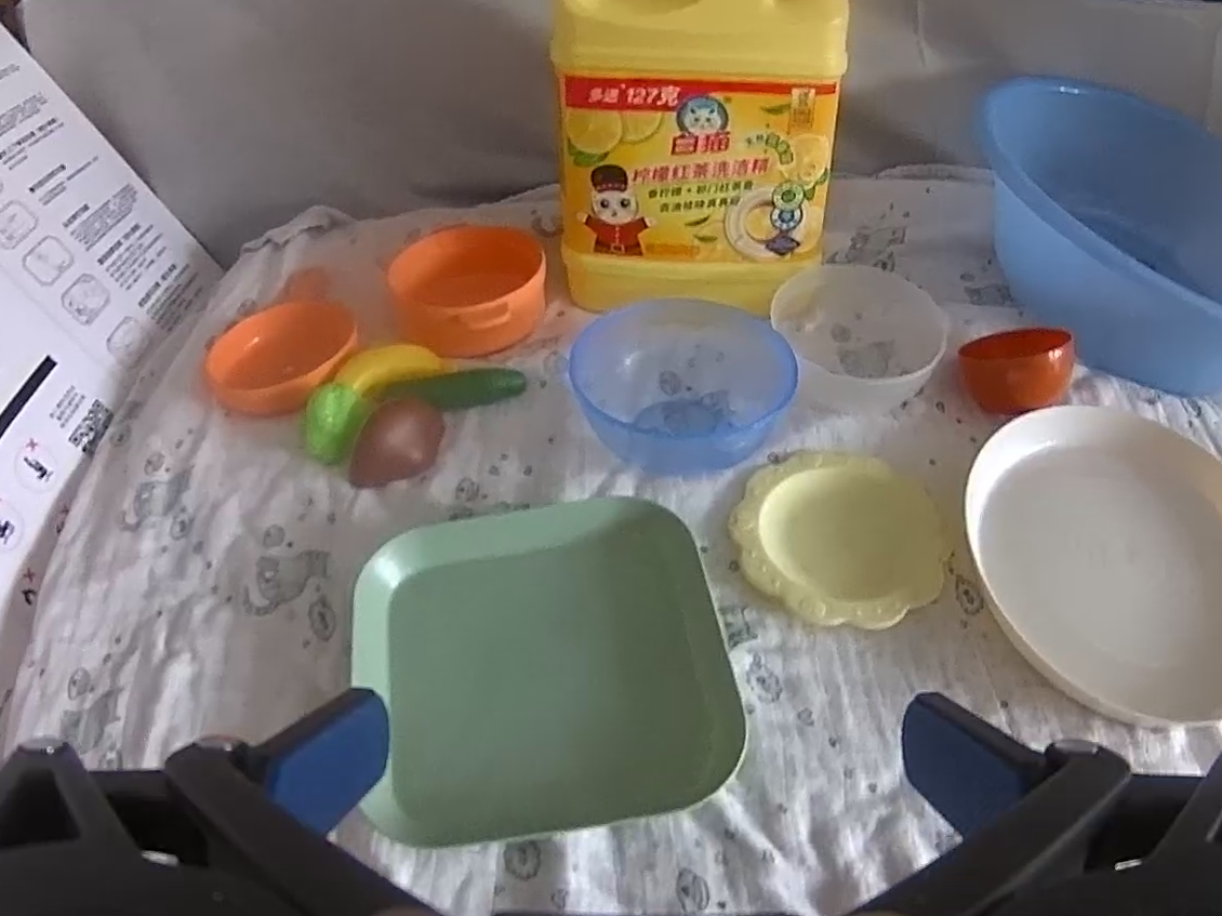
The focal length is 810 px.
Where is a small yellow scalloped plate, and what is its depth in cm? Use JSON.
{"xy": [838, 535], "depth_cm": 35.0}
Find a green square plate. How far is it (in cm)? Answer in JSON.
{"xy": [543, 661], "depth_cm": 30.8}
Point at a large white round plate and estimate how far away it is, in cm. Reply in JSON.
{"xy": [1131, 565], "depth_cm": 33.6}
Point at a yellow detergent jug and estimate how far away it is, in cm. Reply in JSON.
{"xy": [698, 131], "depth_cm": 37.4}
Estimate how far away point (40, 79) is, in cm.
45.3
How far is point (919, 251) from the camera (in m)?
0.49
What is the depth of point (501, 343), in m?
0.43
